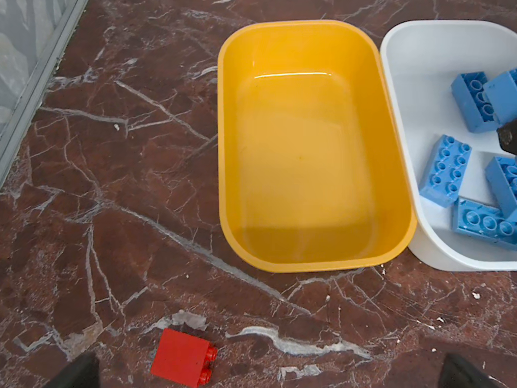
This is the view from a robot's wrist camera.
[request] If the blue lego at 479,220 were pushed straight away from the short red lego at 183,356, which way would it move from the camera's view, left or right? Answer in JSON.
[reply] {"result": "right"}
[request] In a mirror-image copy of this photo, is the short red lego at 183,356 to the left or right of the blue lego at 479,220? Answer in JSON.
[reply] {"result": "right"}
